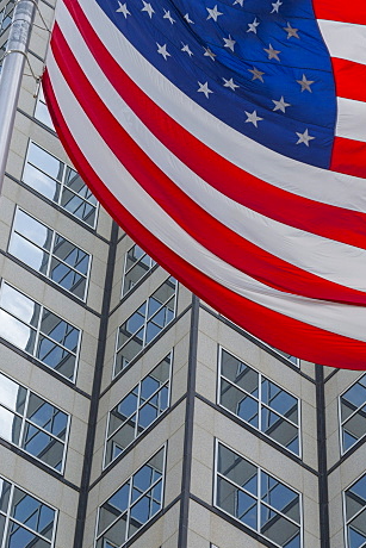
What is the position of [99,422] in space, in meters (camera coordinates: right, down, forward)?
(-2.34, 4.17, 42.97)

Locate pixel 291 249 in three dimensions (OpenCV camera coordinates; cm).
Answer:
(121, -27, 1692)

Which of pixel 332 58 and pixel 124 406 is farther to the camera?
pixel 124 406

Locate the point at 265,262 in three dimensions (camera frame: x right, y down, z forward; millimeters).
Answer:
(918, -126, 16948)

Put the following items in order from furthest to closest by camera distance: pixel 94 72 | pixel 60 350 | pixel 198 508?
1. pixel 60 350
2. pixel 198 508
3. pixel 94 72

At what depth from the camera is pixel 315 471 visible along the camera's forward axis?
41.0 m

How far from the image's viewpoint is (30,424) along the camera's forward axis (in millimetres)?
41412

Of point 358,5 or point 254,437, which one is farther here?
point 254,437

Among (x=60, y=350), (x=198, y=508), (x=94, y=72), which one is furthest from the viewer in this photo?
(x=60, y=350)

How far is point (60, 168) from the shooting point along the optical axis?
49.2 meters

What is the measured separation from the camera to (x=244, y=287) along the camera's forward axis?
55.7 ft

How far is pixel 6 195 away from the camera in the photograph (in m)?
46.5

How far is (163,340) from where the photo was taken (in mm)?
42556

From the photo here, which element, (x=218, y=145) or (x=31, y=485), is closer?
(x=218, y=145)

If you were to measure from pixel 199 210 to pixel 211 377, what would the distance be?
2383cm

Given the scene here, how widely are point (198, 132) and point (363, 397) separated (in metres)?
25.3

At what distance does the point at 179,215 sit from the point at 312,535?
77.1 ft

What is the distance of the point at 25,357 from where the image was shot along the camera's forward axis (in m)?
42.7

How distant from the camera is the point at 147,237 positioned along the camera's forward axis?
16993 mm

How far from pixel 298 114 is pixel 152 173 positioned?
1.84 metres

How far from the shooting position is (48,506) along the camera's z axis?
131 ft

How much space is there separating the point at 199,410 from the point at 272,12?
71.5 ft

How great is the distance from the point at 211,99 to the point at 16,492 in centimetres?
2347
